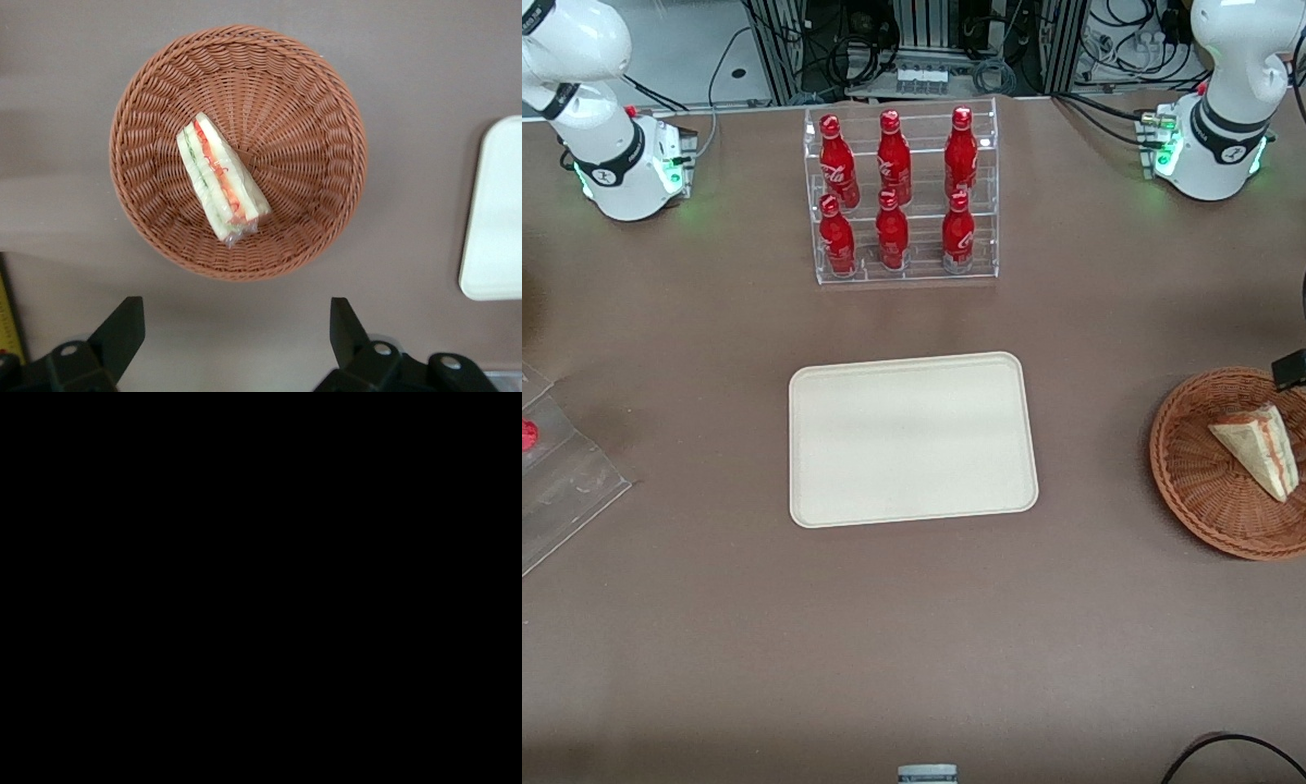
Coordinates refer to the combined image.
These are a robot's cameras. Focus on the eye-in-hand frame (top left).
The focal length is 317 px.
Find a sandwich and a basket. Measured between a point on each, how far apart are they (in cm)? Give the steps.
Sandwich: at (222, 184), depth: about 31.9 cm
Basket: at (326, 163), depth: about 40.3 cm
Gap across the image: about 12.6 cm
Depth gap = 40.3 - 31.9 = 8.4 cm
Straight-line distance = sqrt(gap across the image^2 + depth gap^2) = sqrt(12.6^2 + 8.4^2) = 15.1 cm
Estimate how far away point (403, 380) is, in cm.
9.7
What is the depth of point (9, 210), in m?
0.434
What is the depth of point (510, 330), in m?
0.500
